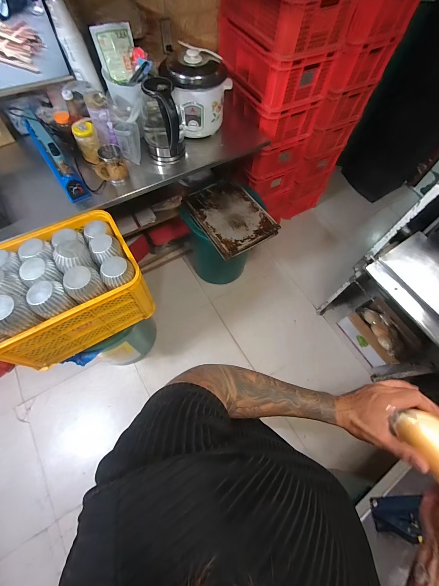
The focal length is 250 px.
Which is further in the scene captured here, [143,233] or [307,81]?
[143,233]

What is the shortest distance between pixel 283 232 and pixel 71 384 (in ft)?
5.174

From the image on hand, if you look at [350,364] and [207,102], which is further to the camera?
[350,364]

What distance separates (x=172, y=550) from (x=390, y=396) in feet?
1.251

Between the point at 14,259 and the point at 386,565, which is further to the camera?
the point at 14,259

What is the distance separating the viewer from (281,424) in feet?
4.340

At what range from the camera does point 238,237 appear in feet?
3.979

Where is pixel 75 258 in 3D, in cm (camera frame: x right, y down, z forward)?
(-43.3, -10.3, 74.6)

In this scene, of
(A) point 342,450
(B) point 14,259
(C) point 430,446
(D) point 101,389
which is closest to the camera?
(C) point 430,446

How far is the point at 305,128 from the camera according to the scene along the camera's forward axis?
1.232 m

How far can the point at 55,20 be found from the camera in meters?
0.748

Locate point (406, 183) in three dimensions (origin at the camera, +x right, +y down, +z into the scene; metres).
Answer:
(1.537, -0.893, 2.032)

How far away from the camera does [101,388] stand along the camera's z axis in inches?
55.46

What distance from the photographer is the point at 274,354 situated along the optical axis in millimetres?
1501

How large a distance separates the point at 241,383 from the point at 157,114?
0.982 m

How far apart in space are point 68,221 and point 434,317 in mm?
1291

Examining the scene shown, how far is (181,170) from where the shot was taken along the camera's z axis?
1025 millimetres

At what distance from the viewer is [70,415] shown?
1347mm

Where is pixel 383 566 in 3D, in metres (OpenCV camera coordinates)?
(0.390, 0.650, 0.589)

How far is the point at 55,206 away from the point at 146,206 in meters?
0.509

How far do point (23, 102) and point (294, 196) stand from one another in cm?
146.0

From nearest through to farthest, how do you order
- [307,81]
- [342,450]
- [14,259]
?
[14,259] → [307,81] → [342,450]

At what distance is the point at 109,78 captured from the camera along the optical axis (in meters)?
0.874
